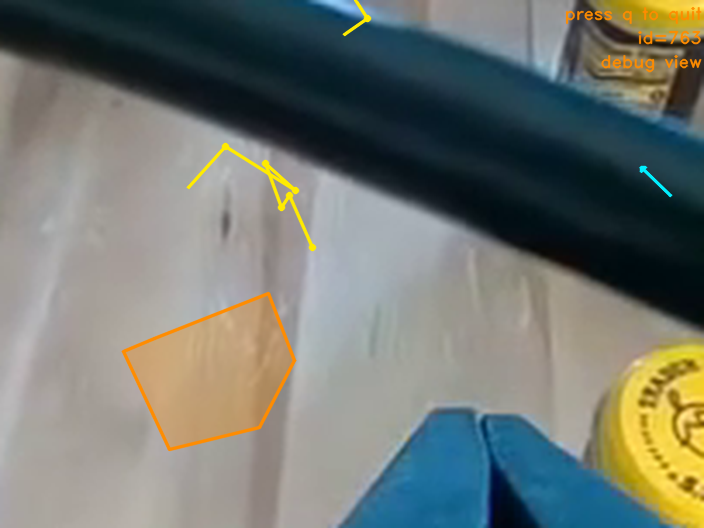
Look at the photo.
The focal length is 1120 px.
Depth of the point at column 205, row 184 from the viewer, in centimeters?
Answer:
43.3 cm.
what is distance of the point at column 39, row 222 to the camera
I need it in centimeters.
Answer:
41.7 cm.
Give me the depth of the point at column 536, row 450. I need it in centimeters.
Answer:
9.5 cm.
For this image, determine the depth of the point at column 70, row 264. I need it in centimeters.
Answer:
40.5 cm.
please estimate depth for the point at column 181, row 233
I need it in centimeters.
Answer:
41.6 cm.
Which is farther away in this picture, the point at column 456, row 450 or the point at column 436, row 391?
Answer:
The point at column 436, row 391.
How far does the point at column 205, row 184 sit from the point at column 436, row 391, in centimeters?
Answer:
12.7 cm.
